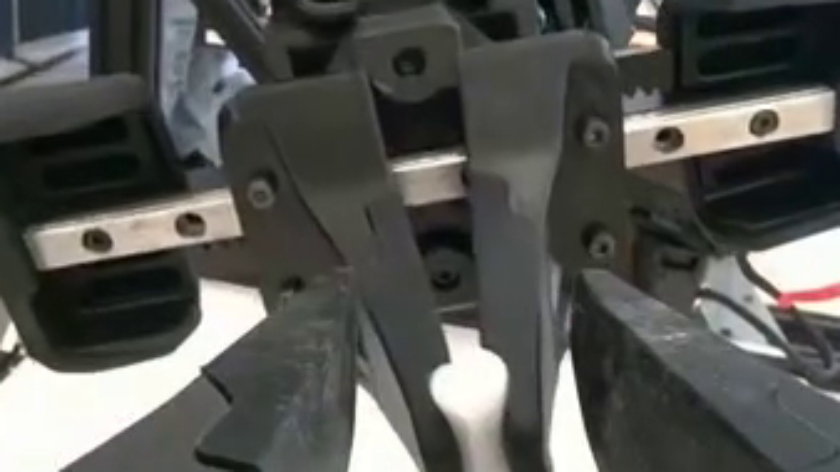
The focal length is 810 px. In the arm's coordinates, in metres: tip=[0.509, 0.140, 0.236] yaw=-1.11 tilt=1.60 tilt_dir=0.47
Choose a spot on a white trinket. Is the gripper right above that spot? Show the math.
White trinket: at (470, 408)
Spot straight below the gripper: (476, 364)
Error right in the picture ≈ -0.001 m
Error up in the picture ≈ -0.007 m
Picture right, in the arm's axes = (cos(yaw), sin(yaw)) = (cos(-1.11), sin(-1.11)) = (0.445, -0.896)
Picture up, in the arm's axes = (-sin(yaw), cos(yaw)) = (0.896, 0.445)
Move = error right × picture right + error up × picture up = -0.001 × (0.445, -0.896) + (-0.007) × (0.896, 0.445) = (-0.007, -0.002) m
Target = tip + move = (0.509, 0.140) + (-0.007, -0.002) = (0.502, 0.138) m
Distance to move = √((-0.007)² + (-0.002)²) = 0.007 m
Lined up (within 0.02 m)? 0.007 < 0.02, so yes
